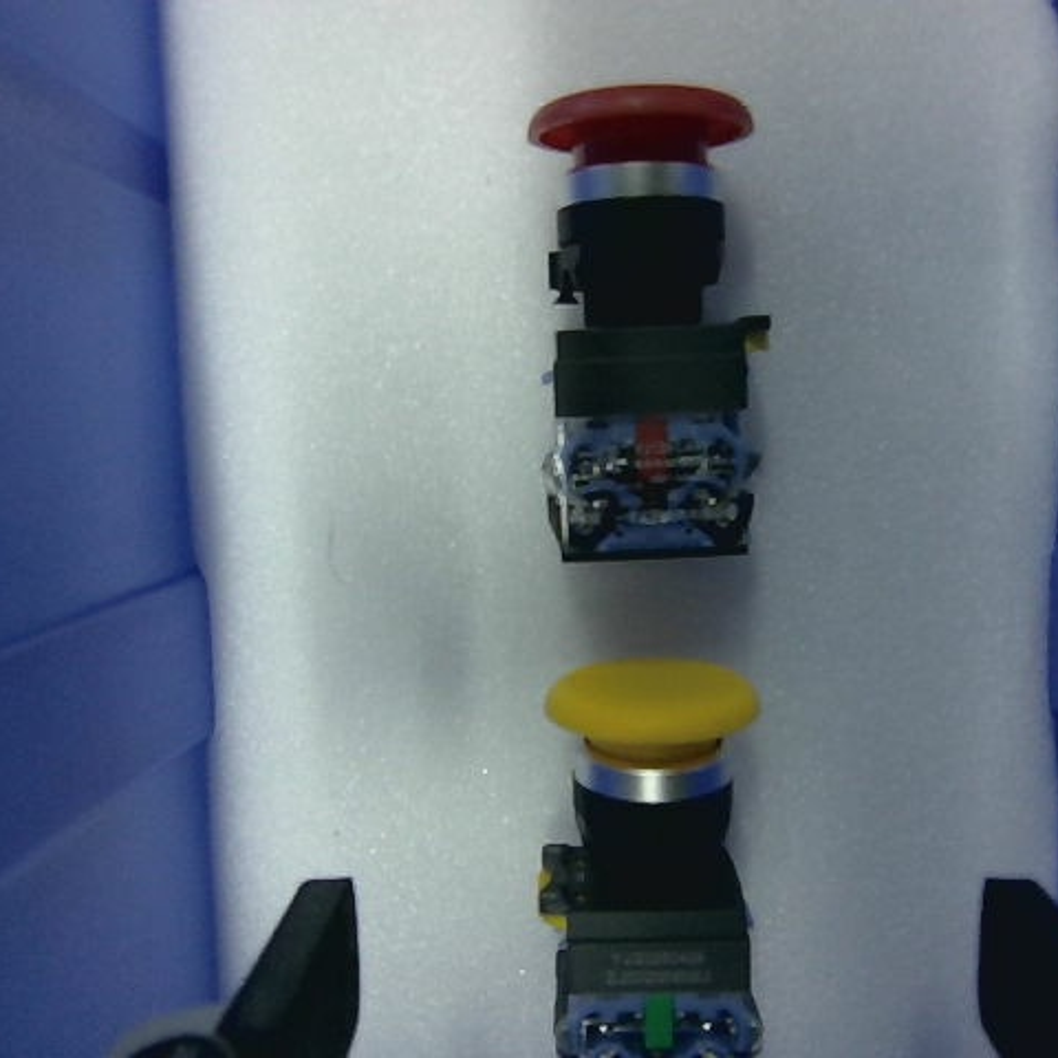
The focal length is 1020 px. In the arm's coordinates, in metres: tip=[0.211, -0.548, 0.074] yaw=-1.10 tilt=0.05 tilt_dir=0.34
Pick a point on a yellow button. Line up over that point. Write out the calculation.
Yellow button: at (649, 699)
Where the gripper would land: (668, 847)
Error right in the picture ≈ -0.003 m
Error up in the picture ≈ 0.026 m
Picture right, in the arm's axes = (cos(yaw), sin(yaw)) = (cos(-1.10), sin(-1.10)) = (0.454, -0.891)
Picture up, in the arm's axes = (-sin(yaw), cos(yaw)) = (0.891, 0.454)
Move = error right · picture right + error up · picture up = -0.003 · (0.454, -0.891) + 0.026 · (0.891, 0.454) = (0.022, 0.014) m
Target = tip + move = (0.211, -0.548) + (0.022, 0.014) = (0.233, -0.534) m
Distance to move = √(0.022² + 0.014²) = 0.026 m
Lined up already (within 0.02 m)? 0.026 ≥ 0.02, so no
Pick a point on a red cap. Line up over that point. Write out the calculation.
Red cap: at (629, 122)
Where the gripper would land: (668, 847)
Error right in the picture ≈ -0.006 m
Error up in the picture ≈ 0.123 m
Picture right, in the arm's axes = (cos(yaw), sin(yaw)) = (cos(-1.10), sin(-1.10)) = (0.454, -0.891)
Picture up, in the arm's axes = (-sin(yaw), cos(yaw)) = (0.891, 0.454)
Move = error right · picture right + error up · picture up = -0.006 · (0.454, -0.891) + 0.123 · (0.891, 0.454) = (0.107, 0.061) m
Target = tip + move = (0.211, -0.548) + (0.107, 0.061) = (0.318, -0.487) m
Distance to move = √(0.107² + 0.061²) = 0.123 m
Lined up already (within 0.02 m)? 0.123 ≥ 0.02, so no
